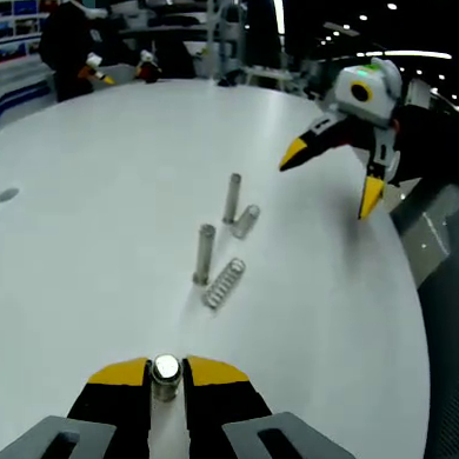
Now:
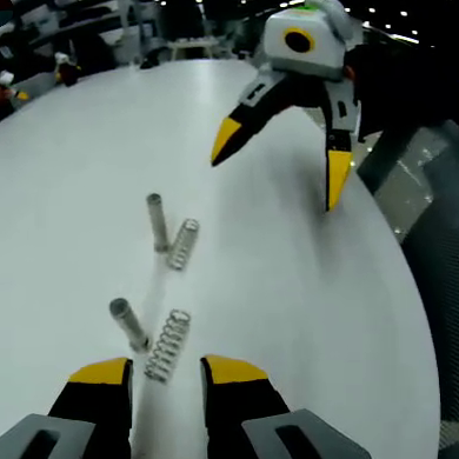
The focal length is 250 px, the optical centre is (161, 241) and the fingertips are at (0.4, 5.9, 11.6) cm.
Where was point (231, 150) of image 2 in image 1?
[295, 162]
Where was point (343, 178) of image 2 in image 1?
[374, 198]
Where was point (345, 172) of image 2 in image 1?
[377, 195]
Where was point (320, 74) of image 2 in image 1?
[372, 121]
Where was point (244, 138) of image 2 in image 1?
[306, 156]
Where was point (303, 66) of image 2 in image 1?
[360, 112]
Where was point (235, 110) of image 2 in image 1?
[305, 133]
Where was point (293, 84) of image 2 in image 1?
[350, 125]
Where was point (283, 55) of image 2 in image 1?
[347, 101]
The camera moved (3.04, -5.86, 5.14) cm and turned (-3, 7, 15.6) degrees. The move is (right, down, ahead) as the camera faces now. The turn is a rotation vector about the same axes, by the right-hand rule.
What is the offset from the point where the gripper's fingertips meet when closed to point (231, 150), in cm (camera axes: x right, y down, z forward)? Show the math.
Same point in image 1: (295, 162)
Lens distortion: too large to triangulate
Estimated depth: about 21.3 cm
Right of the camera: about 6.5 cm
Down from the camera: about -8.4 cm
From the fingertips = (right, down, depth) - fingertips = (6.5, -8.4, 21.3) - (0.4, 5.9, 11.6) = (6.1, -14.3, 9.7) cm
Would the fingertips close on that exact spot? no
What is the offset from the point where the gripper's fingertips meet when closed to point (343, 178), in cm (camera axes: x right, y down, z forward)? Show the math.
Same point in image 1: (374, 198)
Lens distortion: too large to triangulate
Estimated depth: about 14.7 cm
Right of the camera: about 13.7 cm
Down from the camera: about -4.8 cm
From the fingertips = (right, down, depth) - fingertips = (13.7, -4.8, 14.7) - (0.4, 5.9, 11.6) = (13.3, -10.7, 3.1) cm
Would the fingertips close on that exact spot? no
